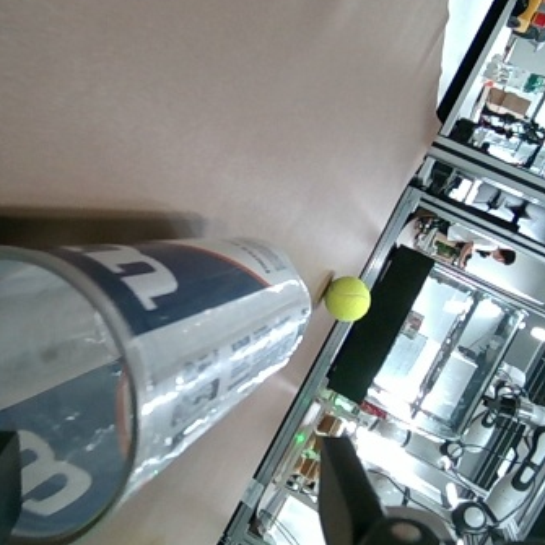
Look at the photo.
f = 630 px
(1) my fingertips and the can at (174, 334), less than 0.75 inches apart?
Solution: no
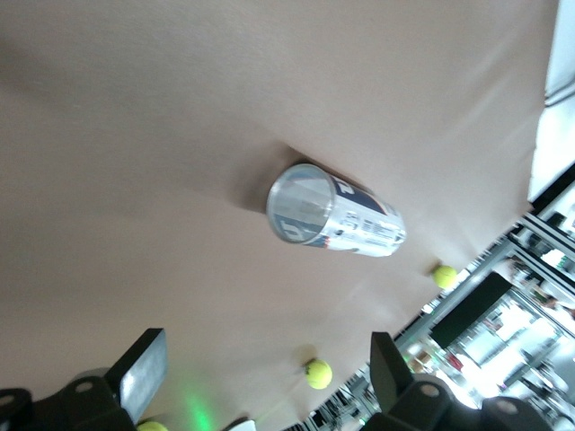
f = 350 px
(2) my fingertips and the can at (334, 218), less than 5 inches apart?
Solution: no
